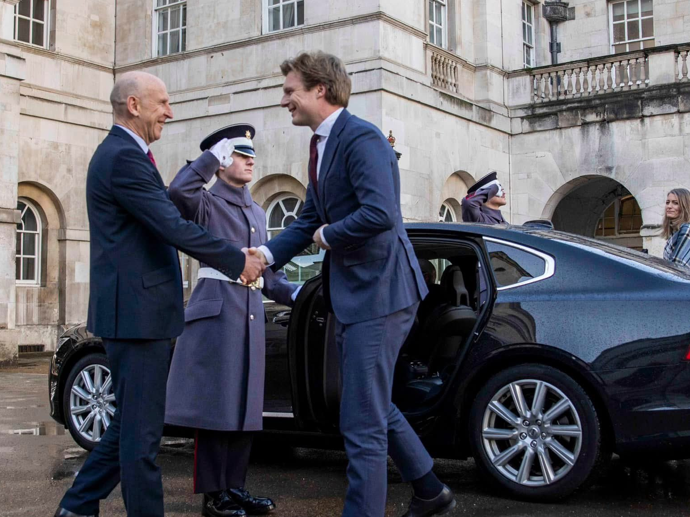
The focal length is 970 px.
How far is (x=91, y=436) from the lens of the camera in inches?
268

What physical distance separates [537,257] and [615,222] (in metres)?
19.5

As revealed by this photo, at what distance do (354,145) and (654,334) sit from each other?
186cm

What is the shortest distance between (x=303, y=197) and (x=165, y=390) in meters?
14.3

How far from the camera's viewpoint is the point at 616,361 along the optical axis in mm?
4767

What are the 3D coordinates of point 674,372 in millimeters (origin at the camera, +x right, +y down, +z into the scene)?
(1593, 551, 4624)

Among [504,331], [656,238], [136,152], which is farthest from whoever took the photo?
[656,238]

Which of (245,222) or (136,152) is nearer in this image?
(136,152)

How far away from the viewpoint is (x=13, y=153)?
16.9 metres

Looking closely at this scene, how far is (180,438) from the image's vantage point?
7211mm

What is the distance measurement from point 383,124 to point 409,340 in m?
11.1

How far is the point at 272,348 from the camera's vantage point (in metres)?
5.84

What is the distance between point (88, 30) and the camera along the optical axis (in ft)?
67.5

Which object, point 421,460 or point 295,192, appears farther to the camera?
point 295,192

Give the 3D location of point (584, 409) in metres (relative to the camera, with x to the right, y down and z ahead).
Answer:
(1.19, 0.76, 4.79)

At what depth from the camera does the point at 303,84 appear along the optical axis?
4164mm

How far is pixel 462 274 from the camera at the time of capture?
601 centimetres

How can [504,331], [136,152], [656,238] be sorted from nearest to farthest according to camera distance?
[136,152] < [504,331] < [656,238]

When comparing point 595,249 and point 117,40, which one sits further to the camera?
point 117,40

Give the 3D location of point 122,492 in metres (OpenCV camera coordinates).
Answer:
(-0.91, 0.96, 4.03)

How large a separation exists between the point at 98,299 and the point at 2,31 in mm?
14259

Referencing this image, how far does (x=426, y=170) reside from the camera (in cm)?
1772

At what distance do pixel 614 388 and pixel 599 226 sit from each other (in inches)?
784
